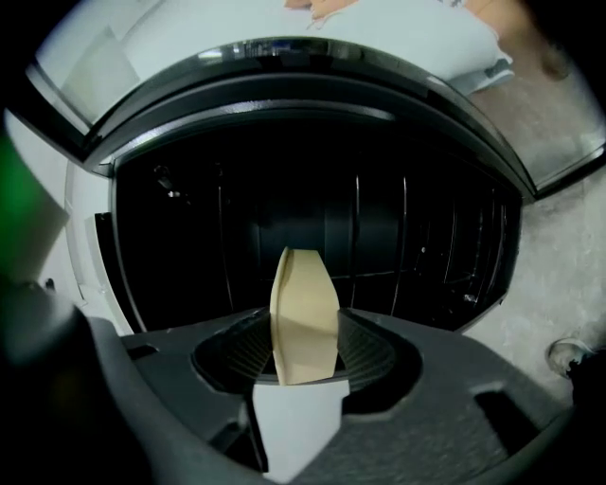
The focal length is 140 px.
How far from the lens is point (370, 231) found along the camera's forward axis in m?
0.403

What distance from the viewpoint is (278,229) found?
0.402m

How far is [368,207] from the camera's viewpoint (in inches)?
15.28

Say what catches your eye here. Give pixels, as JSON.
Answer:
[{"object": "tan container", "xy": [304, 312]}]
